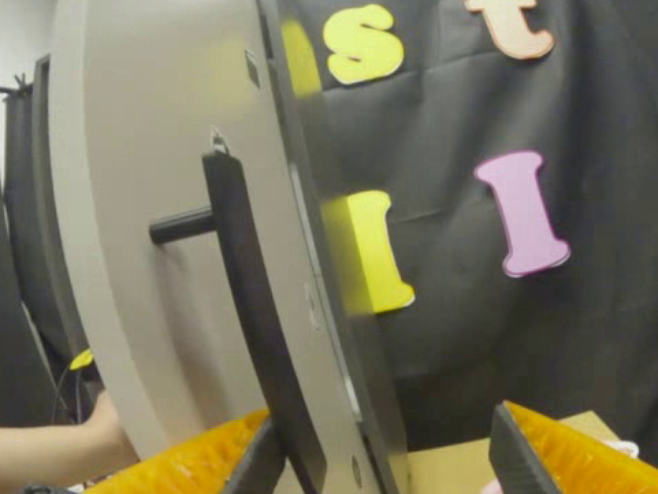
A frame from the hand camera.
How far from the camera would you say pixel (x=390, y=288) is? Around 0.949 m.
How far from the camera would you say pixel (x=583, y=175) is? Around 0.850 m.
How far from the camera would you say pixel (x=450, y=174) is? Around 0.954 m.
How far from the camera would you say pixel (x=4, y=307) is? Around 0.918 m.
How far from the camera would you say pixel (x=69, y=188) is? Around 0.118 m.
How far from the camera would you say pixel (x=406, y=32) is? Around 1.031 m.
